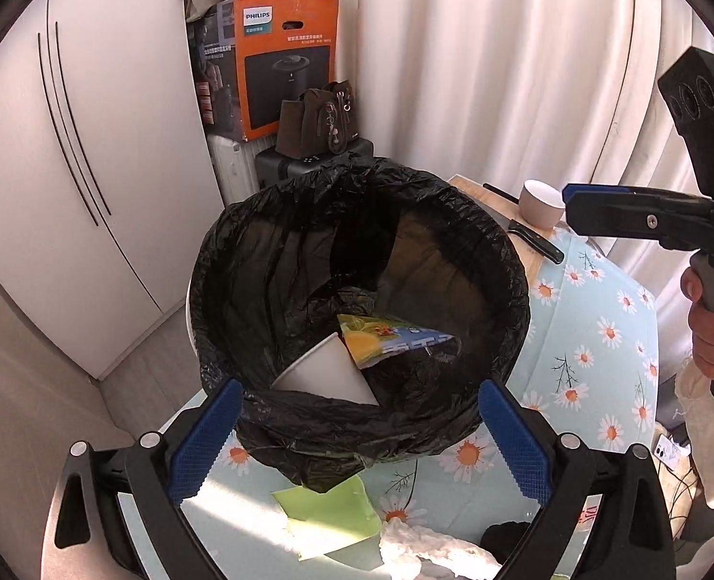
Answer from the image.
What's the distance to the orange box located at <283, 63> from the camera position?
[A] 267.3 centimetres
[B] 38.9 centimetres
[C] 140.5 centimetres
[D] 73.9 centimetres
[D] 73.9 centimetres

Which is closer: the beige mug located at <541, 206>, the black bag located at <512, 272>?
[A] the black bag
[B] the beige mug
[A] the black bag

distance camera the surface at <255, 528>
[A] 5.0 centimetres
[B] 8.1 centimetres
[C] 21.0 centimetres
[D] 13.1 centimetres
[C] 21.0 centimetres

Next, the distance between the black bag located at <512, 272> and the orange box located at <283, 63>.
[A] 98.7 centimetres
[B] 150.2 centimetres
[A] 98.7 centimetres

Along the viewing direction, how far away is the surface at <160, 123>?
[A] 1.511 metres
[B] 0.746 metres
[B] 0.746 metres

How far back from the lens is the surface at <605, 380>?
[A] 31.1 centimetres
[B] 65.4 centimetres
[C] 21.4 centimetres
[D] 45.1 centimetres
[A] 31.1 centimetres

